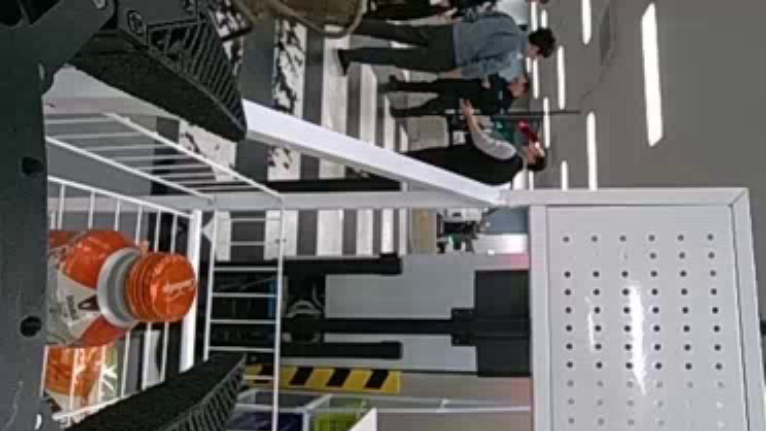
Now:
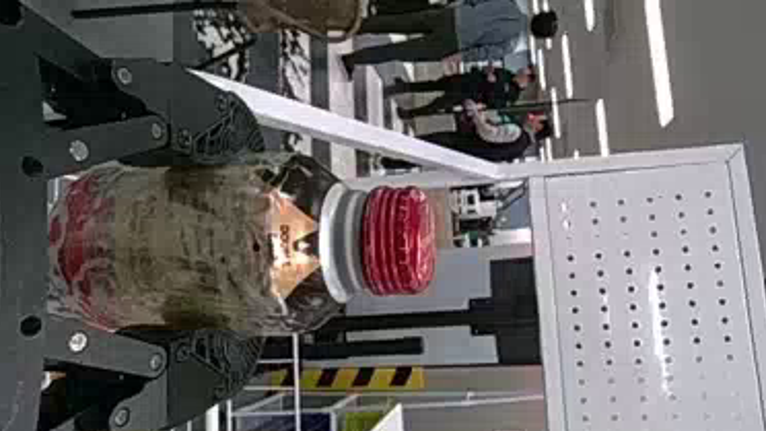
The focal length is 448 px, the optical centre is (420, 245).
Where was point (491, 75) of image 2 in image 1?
[485, 81]
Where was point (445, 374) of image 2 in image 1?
[422, 380]
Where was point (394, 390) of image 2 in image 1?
[369, 393]
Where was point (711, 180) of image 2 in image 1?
[714, 223]
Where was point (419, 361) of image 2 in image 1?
[396, 366]
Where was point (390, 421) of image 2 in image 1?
[364, 425]
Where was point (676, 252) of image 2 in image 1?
[675, 292]
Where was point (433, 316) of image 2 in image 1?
[413, 323]
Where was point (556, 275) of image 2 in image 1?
[552, 308]
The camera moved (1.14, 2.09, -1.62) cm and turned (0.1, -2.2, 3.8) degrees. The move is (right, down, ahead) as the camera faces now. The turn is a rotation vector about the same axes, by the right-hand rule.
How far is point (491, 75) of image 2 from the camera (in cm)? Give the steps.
Same point in image 1: (485, 81)
Lens distortion: small
Without the rotation = (485, 81) rotated by (-0.1, 2.2, -3.8) degrees = (492, 76)
Parallax in x = 492 − 491 = 1 px, too small to triangulate
Depth ≈ 520.0 cm
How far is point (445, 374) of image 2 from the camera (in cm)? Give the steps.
Same point in image 1: (422, 380)
Lens distortion: small
Without the rotation = (422, 380) rotated by (-0.1, 2.2, -3.8) degrees = (448, 380)
Parallax in y = 380 − 374 = 6 px, too small to triangulate
Depth ≈ 211.0 cm
